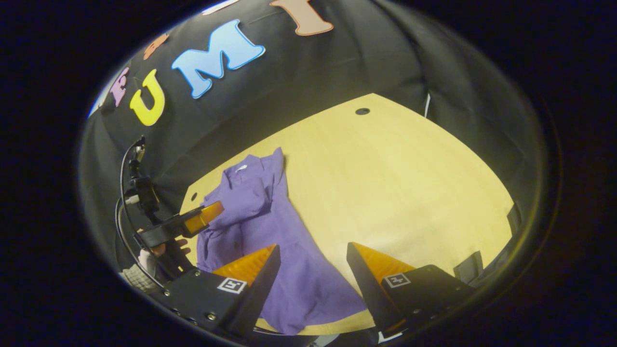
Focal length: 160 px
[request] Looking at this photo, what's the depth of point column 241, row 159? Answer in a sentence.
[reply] The depth is 0.649 m.
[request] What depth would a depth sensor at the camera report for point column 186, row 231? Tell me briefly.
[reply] Estimated at 0.185 m.
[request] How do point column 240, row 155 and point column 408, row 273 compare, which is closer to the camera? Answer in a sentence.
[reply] Point column 408, row 273 is closer to the camera.
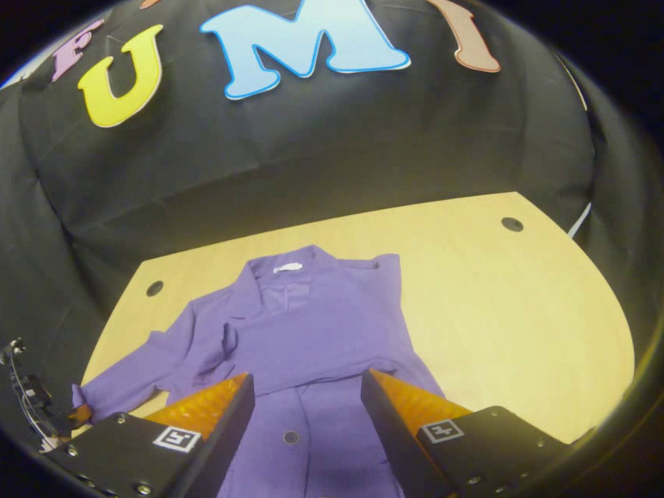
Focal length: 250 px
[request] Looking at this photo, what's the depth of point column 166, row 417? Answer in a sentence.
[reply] The depth is 0.066 m.
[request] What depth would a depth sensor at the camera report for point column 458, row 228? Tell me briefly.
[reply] Estimated at 0.497 m.
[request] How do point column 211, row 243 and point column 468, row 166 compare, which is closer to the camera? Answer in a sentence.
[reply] Point column 468, row 166 is closer to the camera.
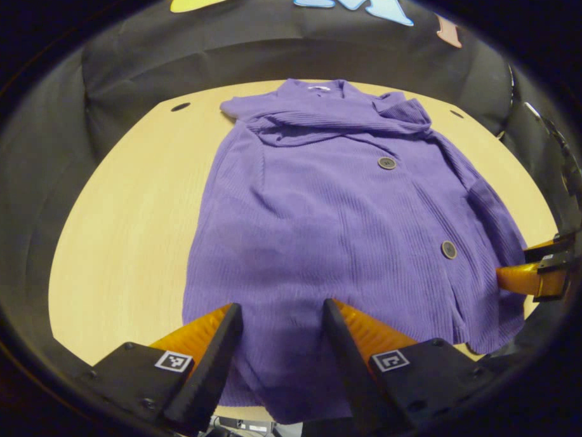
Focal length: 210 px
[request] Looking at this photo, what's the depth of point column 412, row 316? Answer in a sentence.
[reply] The depth is 0.123 m.
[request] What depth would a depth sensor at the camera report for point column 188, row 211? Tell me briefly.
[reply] Estimated at 0.201 m.
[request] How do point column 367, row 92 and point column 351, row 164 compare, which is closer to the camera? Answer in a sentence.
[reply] Point column 351, row 164 is closer to the camera.
